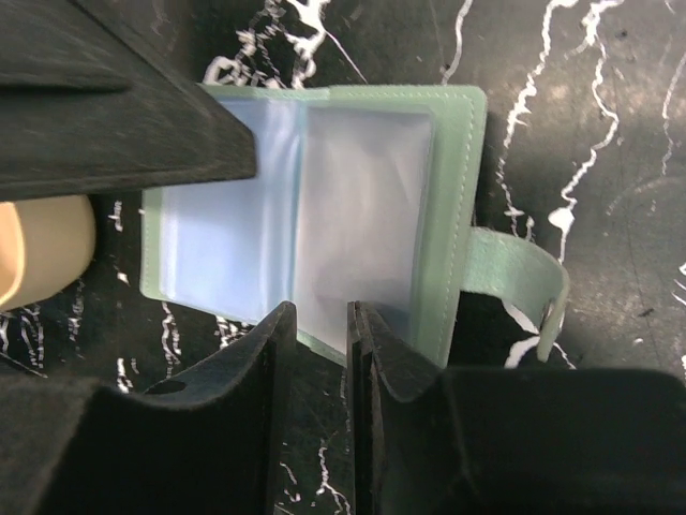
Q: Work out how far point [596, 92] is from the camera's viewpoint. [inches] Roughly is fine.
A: 5 inches
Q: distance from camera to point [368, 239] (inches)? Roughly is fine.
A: 6 inches
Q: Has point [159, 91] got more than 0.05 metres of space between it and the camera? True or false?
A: true
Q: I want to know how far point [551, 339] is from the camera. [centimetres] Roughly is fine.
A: 14 centimetres
